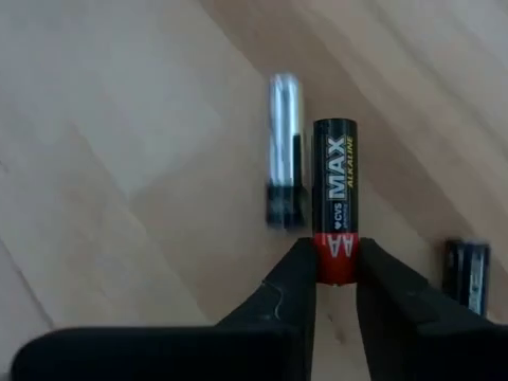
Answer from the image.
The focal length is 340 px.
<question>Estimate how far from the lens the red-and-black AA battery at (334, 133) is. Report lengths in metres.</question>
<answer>0.10</answer>
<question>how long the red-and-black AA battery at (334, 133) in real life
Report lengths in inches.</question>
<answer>2</answer>
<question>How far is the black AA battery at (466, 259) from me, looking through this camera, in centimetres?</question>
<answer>11</answer>
